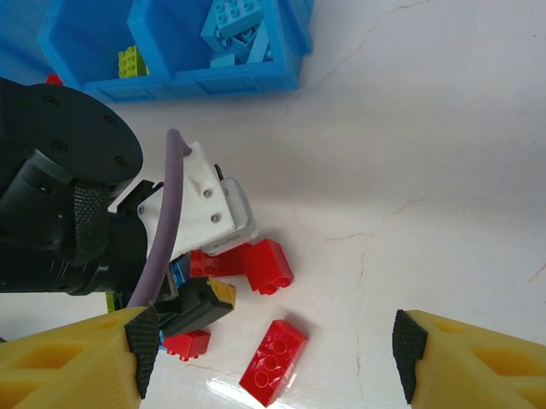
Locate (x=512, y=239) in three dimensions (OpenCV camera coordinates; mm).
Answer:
(187, 27, 257)

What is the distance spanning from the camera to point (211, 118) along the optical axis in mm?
410

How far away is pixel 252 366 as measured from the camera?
0.954ft

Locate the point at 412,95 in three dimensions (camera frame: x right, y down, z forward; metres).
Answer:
(0.135, -0.105, 0.318)

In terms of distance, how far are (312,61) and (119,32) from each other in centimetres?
29.9

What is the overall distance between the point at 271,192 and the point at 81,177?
0.741 ft

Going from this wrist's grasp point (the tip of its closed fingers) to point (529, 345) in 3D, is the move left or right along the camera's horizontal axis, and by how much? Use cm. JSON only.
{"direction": "right", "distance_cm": 5.3}

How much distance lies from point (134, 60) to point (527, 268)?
1.653ft

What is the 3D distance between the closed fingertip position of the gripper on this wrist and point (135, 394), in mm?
39

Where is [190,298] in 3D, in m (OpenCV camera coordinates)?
(-0.060, 0.070, 0.247)

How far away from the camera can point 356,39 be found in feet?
1.18

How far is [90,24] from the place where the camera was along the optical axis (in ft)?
1.44

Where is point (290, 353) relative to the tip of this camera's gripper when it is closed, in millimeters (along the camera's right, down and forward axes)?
(15, 92, 188)

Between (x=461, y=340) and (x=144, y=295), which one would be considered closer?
(x=461, y=340)

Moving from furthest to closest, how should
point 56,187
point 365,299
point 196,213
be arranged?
point 365,299, point 196,213, point 56,187

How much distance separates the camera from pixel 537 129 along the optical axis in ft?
0.89

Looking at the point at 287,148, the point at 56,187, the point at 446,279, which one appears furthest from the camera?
the point at 287,148

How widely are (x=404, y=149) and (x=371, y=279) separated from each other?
0.12 metres

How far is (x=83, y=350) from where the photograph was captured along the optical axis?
68mm

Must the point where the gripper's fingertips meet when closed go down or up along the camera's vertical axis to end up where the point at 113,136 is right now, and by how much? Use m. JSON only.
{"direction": "up", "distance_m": 0.067}

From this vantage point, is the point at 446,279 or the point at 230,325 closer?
the point at 446,279

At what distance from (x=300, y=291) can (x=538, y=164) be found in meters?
0.22

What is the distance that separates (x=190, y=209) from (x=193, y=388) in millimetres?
216

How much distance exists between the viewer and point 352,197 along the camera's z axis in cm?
31.6

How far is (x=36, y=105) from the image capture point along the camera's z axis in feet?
0.45

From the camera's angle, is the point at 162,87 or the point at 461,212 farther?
the point at 162,87

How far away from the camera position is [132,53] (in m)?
0.47
